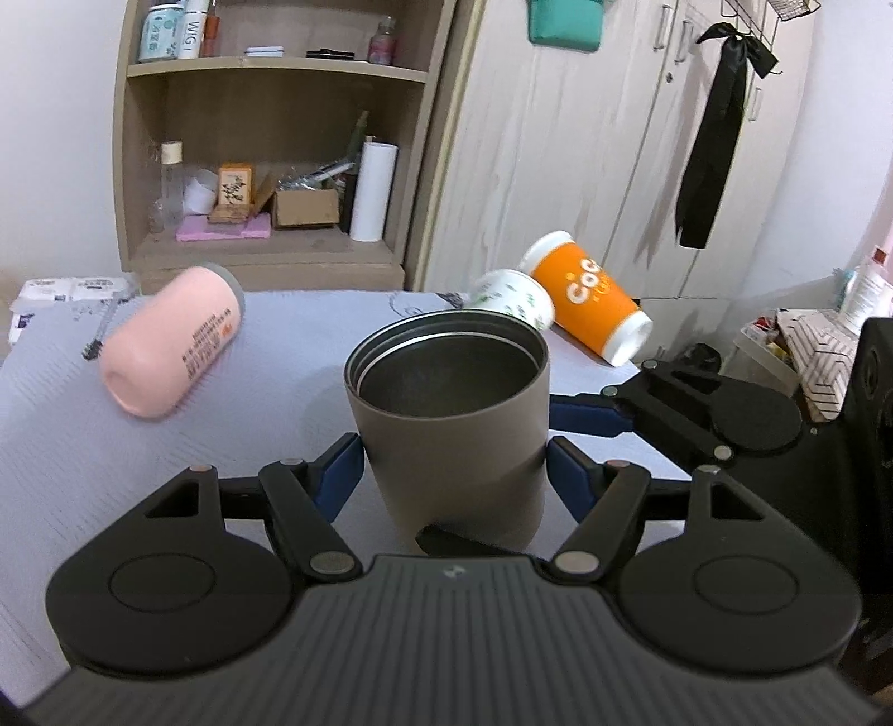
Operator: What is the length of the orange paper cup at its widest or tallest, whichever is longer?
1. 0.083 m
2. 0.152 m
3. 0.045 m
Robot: 2
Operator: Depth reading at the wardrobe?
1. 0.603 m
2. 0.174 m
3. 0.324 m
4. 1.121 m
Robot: 1
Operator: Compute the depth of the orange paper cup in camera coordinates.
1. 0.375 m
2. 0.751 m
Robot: 1
